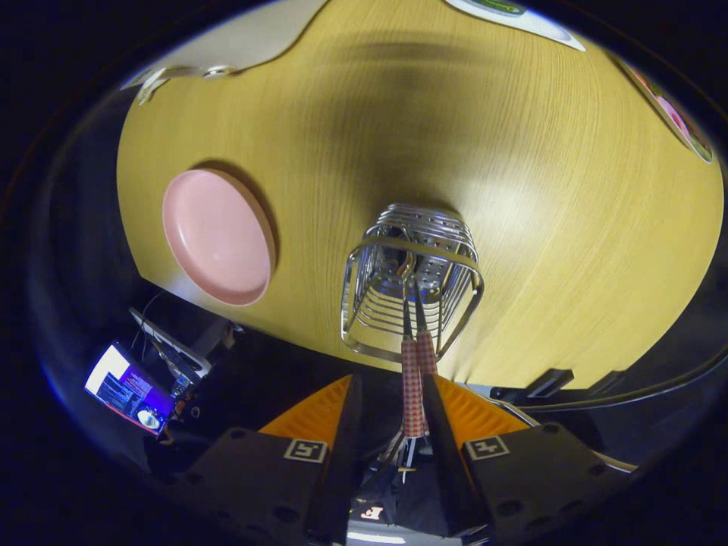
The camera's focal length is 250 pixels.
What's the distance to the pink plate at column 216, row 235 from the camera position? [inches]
approximately 11.6 inches
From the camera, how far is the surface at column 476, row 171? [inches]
approximately 6.4 inches
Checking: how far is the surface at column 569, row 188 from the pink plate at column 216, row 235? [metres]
approximately 0.396 metres
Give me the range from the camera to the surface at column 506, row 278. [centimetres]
approximately 20.4 centimetres
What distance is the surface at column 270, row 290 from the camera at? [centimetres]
approximately 32.0 centimetres
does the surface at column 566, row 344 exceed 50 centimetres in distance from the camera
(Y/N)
N
